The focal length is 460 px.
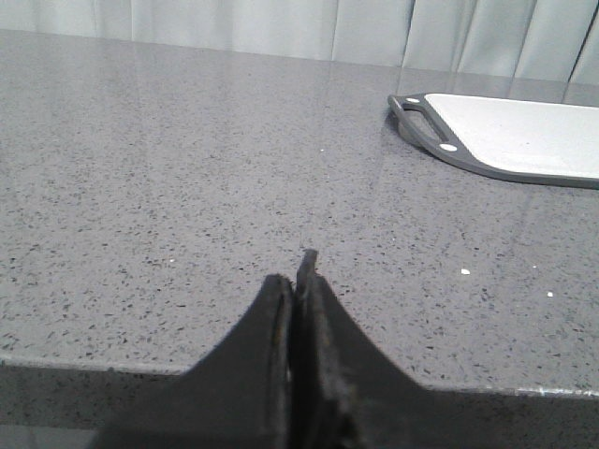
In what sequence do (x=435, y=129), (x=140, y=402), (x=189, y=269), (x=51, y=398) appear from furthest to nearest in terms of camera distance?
(x=435, y=129) → (x=189, y=269) → (x=51, y=398) → (x=140, y=402)

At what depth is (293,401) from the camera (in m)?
0.10

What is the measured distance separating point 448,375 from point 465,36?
26.22 inches

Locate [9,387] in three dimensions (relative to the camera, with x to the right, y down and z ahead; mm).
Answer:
(-111, 71, 177)

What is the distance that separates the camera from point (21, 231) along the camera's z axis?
9.83 inches

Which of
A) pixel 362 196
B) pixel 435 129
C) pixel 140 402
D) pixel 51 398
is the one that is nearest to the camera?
pixel 140 402

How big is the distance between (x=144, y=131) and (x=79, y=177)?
0.10 meters

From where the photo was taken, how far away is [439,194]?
1.111ft

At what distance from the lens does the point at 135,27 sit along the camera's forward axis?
2.358 feet

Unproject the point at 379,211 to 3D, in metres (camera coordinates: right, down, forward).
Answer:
(0.053, 0.005, 0.306)

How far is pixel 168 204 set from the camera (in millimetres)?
289

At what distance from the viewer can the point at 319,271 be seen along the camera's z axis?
240 millimetres

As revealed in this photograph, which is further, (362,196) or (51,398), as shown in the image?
(362,196)

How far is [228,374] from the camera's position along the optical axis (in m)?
0.07

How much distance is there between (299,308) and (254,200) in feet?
0.63

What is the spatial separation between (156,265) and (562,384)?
7.49 inches

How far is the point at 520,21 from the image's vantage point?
0.73 meters

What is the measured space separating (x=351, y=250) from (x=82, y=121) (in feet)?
0.91

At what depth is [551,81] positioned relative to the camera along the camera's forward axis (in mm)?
746

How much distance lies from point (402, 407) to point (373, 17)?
2.380ft

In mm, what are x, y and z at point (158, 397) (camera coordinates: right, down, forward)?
(-19, 27, 63)

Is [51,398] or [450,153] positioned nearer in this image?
[51,398]

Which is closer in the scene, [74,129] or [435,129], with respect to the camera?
[74,129]
